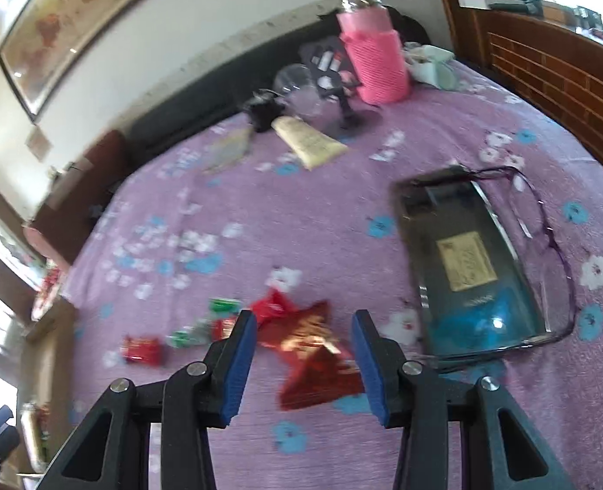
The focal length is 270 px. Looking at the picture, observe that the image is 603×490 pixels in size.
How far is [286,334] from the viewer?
14.8 cm

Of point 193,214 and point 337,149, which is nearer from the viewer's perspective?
point 337,149

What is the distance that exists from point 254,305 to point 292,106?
366 mm

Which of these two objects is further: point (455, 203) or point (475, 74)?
point (475, 74)

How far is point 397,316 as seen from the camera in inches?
6.09

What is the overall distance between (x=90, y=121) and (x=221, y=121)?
119.7cm

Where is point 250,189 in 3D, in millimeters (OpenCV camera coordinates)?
(-61, -67, 314)

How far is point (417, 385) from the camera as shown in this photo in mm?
65

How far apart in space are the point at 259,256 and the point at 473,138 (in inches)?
9.38

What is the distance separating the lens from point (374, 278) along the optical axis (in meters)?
0.179

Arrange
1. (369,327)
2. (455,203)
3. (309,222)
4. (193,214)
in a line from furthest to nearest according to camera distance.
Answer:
(193,214) → (309,222) → (455,203) → (369,327)

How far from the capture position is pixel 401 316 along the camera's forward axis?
0.154m

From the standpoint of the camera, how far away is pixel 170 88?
4.414 ft

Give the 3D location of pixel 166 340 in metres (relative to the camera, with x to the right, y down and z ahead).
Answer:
(-0.127, 0.089, 0.217)

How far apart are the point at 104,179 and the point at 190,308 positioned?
5.255ft

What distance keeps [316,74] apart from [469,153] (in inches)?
8.12

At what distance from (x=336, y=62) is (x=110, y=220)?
0.565 metres

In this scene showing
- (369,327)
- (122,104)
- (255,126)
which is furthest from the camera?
(122,104)

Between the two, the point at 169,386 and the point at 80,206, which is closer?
the point at 169,386

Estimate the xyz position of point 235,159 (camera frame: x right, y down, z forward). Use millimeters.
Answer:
(-100, -130, 387)

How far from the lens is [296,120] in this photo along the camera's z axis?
0.352m

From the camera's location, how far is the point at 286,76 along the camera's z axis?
387 mm

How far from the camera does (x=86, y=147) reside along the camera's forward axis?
153.2 cm
